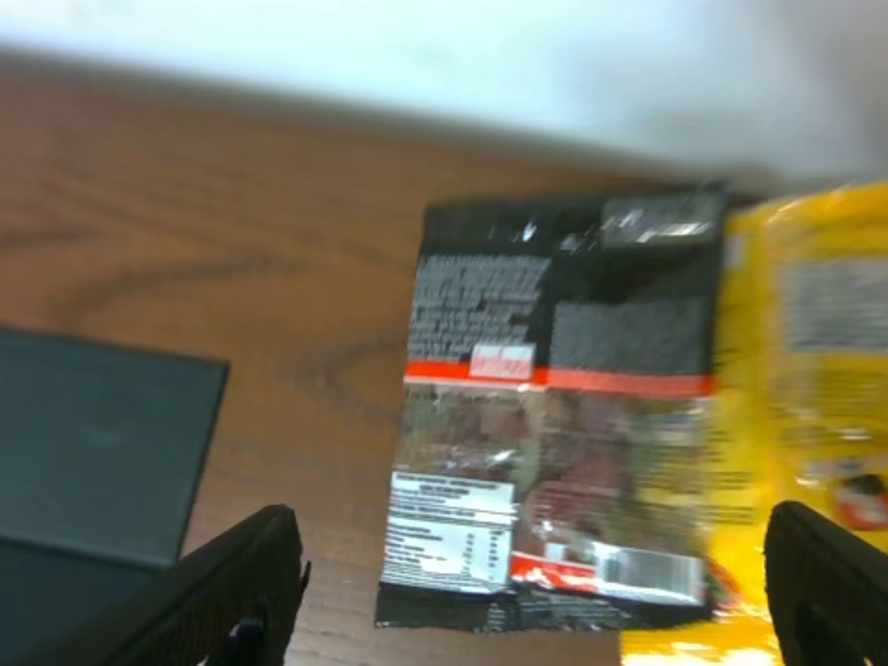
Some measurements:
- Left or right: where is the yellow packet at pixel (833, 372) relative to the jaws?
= right
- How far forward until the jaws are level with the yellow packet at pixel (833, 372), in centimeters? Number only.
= 9.0
